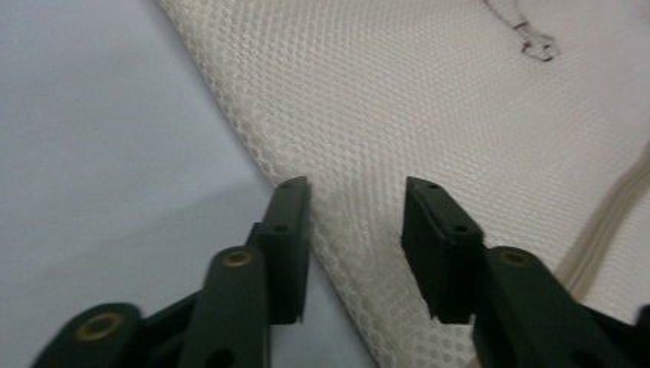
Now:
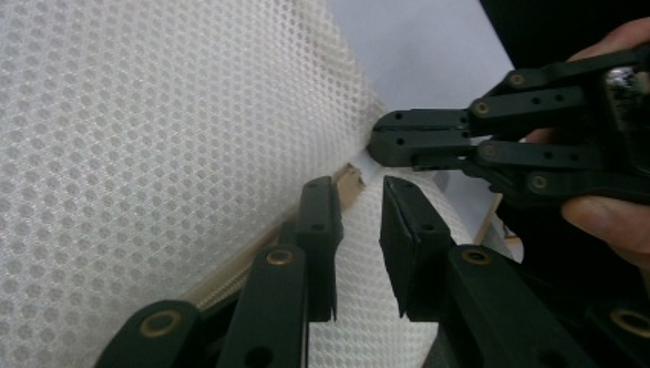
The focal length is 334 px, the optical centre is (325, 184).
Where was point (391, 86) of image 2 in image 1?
out of view
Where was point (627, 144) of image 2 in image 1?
out of view
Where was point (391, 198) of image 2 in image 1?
on the gripper
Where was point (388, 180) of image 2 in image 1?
on the gripper
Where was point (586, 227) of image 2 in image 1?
out of view
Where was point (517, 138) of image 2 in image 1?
out of view
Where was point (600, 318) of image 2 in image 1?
on the gripper
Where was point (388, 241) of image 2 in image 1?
on the gripper
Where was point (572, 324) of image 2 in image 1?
on the gripper
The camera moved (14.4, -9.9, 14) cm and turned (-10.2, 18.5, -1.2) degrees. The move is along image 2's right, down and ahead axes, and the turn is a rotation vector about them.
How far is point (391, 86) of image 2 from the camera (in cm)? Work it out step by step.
Match in image 1: out of view, so can't triangulate
Depth: about 18.9 cm
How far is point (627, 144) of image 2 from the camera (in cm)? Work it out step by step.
Match in image 1: out of view, so can't triangulate
Depth: about 12.0 cm
